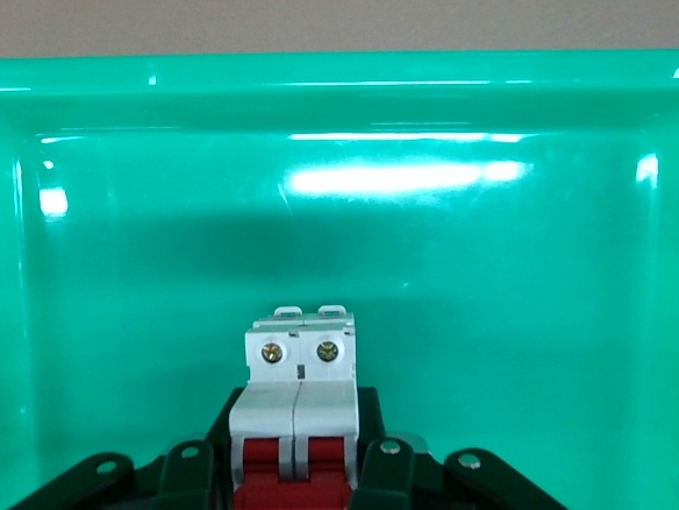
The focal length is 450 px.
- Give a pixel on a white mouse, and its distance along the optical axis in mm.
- This photo doesn't show any white mouse.
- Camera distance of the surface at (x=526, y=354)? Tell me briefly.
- Close to 206 mm.
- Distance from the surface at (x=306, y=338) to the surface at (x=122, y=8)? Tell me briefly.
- Just about 164 mm.
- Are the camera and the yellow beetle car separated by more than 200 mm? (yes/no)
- This photo doesn't show any yellow beetle car.
